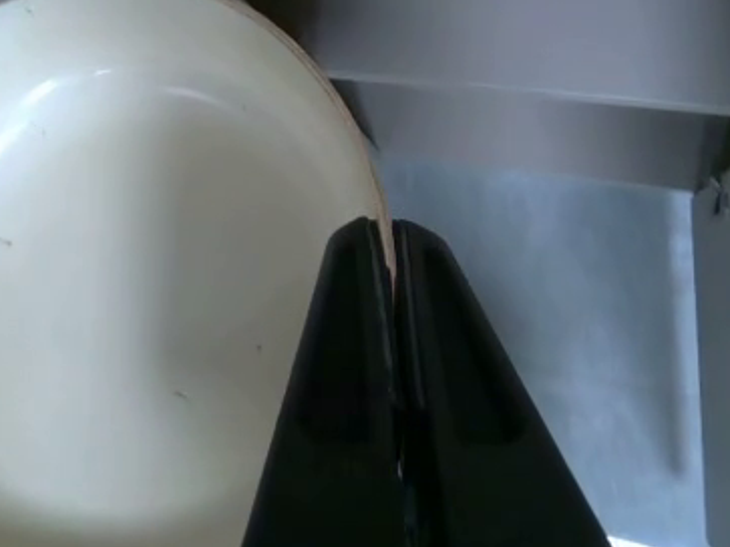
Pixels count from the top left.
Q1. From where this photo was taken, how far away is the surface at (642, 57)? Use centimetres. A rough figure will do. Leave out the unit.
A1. 49

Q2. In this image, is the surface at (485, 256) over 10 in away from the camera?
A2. Yes

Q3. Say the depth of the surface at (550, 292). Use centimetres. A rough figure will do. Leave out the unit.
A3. 89

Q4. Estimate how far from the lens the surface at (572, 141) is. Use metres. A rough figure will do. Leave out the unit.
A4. 0.73

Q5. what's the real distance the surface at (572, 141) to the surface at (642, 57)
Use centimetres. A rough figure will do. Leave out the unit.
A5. 24

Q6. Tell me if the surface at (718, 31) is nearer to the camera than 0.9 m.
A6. Yes

